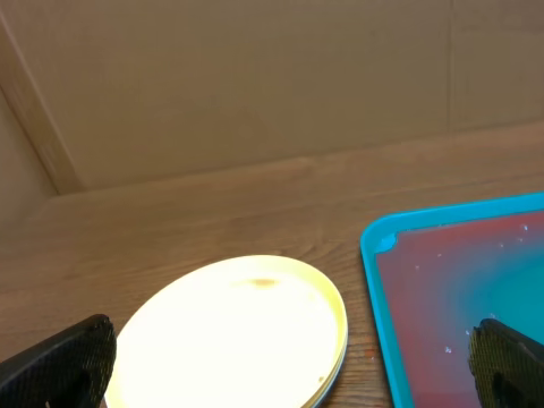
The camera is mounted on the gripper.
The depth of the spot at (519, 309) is 27 centimetres.
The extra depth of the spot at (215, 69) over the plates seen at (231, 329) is 27 centimetres.
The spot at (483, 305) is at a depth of 28 centimetres.
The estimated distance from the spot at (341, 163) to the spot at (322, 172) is 4 centimetres.
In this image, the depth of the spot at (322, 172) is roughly 56 centimetres.
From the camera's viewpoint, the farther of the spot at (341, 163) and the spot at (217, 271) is the spot at (341, 163).
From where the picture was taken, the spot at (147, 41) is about 58 centimetres away.
